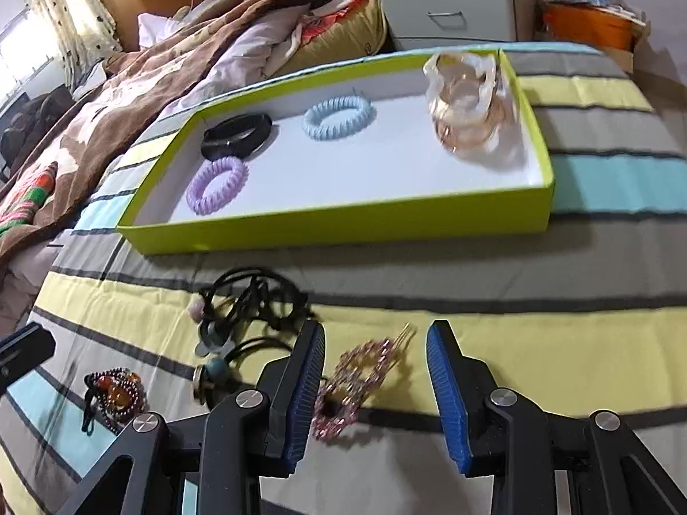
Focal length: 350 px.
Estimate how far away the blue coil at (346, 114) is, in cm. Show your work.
True span ~ 5.6 cm
Opposite edges: (303, 129), (373, 106)
Apparent span = sqrt((373 - 303)**2 + (129 - 106)**2) = 74 px
Distance from the camera = focal length * true span / apparent span = 350 * 5.6 / 74 = 26.5 cm
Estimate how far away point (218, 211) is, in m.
0.234
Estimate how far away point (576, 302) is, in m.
0.135
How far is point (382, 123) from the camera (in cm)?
24.7
